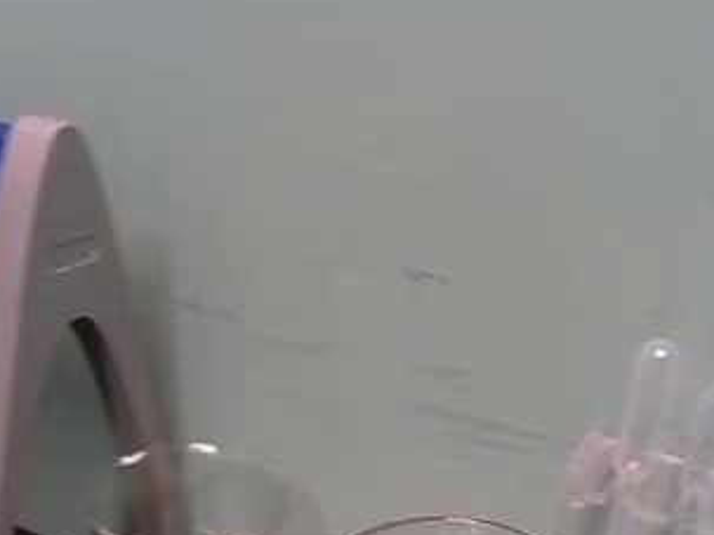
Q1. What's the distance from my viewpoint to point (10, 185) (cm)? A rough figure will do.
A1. 36 cm

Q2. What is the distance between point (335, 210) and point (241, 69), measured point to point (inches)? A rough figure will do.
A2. 3 in

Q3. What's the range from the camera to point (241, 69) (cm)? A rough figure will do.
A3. 42 cm

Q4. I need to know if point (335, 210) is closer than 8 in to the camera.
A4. Nope

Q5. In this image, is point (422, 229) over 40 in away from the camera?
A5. Nope

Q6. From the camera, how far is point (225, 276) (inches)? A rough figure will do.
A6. 18 in

